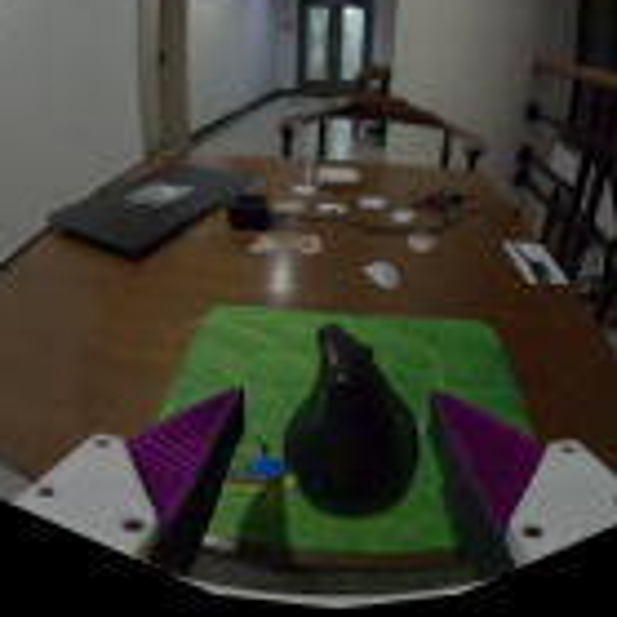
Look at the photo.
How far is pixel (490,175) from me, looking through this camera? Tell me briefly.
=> Pixel (490,175) sits about 142.4 cm away.
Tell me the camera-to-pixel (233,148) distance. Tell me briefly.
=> It's 345.9 cm away.
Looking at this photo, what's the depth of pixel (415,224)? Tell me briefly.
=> Roughly 50.1 cm.
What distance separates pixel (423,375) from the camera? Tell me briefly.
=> It's about 28.3 cm away.
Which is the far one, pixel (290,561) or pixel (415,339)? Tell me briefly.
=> Pixel (415,339) is the more distant one.
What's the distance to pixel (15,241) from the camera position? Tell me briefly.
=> 162.9 cm, roughly.
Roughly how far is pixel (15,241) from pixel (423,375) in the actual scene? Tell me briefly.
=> That's roughly 218.9 cm.
